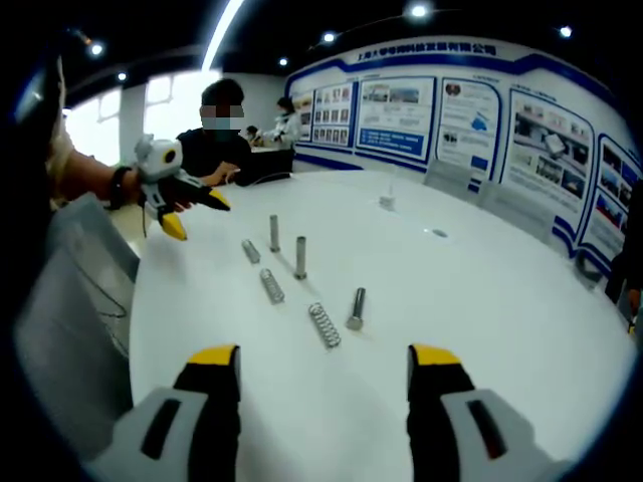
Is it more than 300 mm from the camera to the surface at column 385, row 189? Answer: Yep.
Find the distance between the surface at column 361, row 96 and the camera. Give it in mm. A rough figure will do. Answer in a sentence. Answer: The surface at column 361, row 96 appears at a camera distance of 2380 mm.
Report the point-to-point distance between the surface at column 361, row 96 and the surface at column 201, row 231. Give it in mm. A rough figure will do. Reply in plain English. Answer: Straight-line distance, the surface at column 361, row 96 to the surface at column 201, row 231: 2992 mm.
